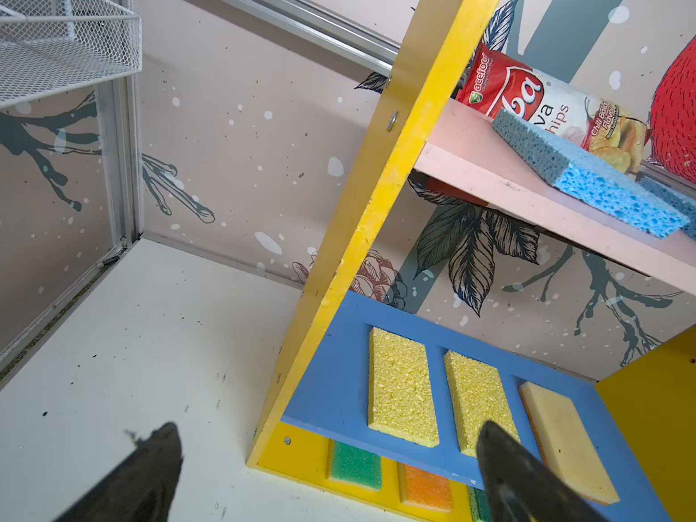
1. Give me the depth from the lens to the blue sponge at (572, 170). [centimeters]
about 15.4 centimeters
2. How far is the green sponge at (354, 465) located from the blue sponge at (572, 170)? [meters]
about 0.391 meters
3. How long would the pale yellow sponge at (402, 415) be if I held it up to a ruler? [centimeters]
about 11.8 centimeters
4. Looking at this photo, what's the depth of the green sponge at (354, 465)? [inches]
about 15.6 inches
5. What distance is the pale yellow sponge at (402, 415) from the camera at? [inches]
about 12.8 inches
